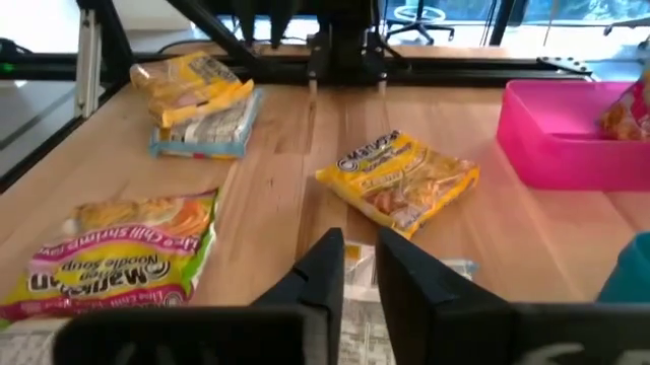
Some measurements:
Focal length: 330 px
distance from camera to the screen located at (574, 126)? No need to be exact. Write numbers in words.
can't see any screen
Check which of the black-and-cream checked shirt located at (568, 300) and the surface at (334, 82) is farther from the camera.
no black-and-cream checked shirt in view
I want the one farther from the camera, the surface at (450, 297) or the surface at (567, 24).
the surface at (567, 24)
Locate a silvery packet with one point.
(355, 304)
